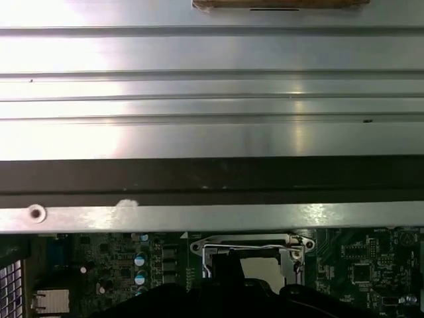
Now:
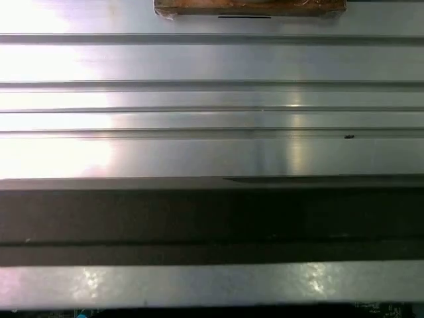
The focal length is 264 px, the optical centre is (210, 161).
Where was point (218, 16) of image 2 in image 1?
[250, 9]
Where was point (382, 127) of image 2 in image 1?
[398, 113]
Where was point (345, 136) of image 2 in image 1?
[364, 122]
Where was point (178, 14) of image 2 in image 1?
[214, 7]
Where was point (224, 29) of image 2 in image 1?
[254, 21]
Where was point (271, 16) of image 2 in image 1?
[299, 9]
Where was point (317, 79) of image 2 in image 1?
[340, 69]
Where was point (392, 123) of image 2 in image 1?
[407, 110]
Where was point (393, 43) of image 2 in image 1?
[412, 34]
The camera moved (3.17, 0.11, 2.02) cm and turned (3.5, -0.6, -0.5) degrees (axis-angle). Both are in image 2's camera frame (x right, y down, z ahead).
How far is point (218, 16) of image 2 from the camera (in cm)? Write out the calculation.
Match in image 1: (250, 9)
Lens distortion: small
With the camera's turn undone = (250, 9) rotated by (-3.5, 0.6, 0.5) degrees = (253, 30)
Shift in x = 253 - 218 = 35 px
Pixels from centre = 253 - 210 = 43 px
Depth = (focal length * move right - pixels from centre * move ahead) / shift = (264 * 3.17 - 43 * 2.02) / 35 = (836.88 - 86.86) / 35 = 750.02 / 35 = 21.4 cm
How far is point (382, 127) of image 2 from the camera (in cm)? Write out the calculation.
Match in image 1: (398, 113)
Lens distortion: small
With the camera's turn undone = (398, 113) rotated by (-3.5, 0.6, 0.5) degrees = (401, 131)
Shift in x = 401 - 382 = 19 px
Pixels from centre = 401 - 210 = 191 px
Depth = (focal length * move right - pixels from centre * move ahead) / shift = (264 * 3.17 - 191 * 2.02) / 19 = (836.88 - 385.82) / 19 = 451.06 / 19 = 23.7 cm
